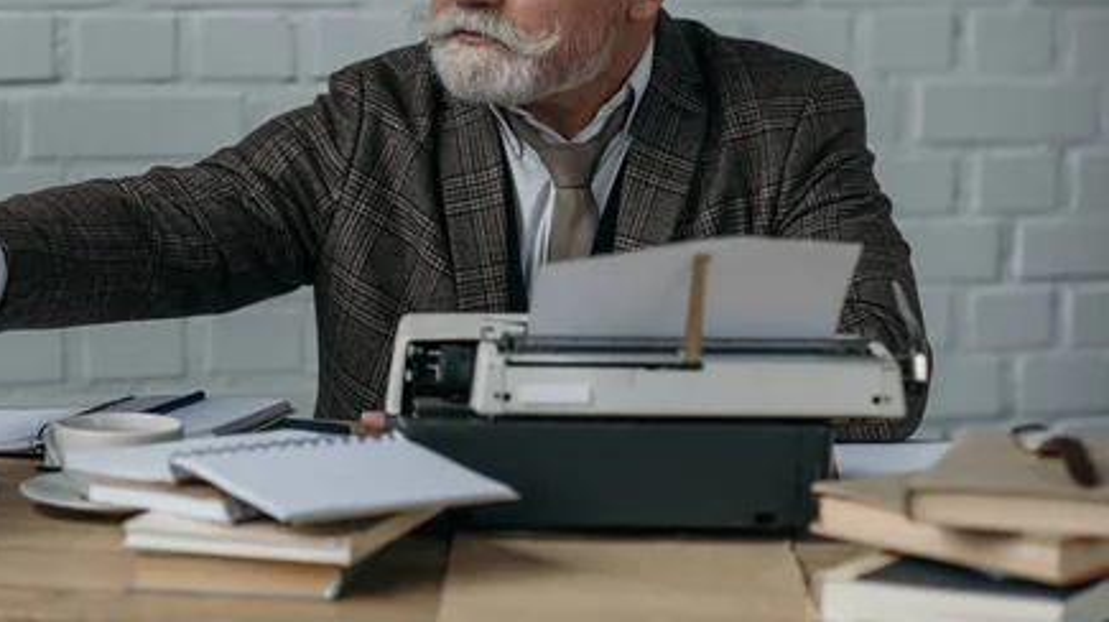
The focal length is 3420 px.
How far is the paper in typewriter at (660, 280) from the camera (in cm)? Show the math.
Edge pixels: (531, 287), (850, 287)
Physical span: about 21.4 cm
Span in the image = 850 - 531 = 319 px
Distance = focal length * physical span / span in the image = 3420 * 21.4 / 319 = 229.4 cm
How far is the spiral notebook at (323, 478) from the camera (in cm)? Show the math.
Edge pixels: (171, 460), (518, 499)
Physical span: about 22.9 cm
Span in the image = sqrt((518 - 171)^2 + (499 - 460)^2) = 349 px
Distance = focal length * physical span / span in the image = 3420 * 22.9 / 349 = 224.4 cm
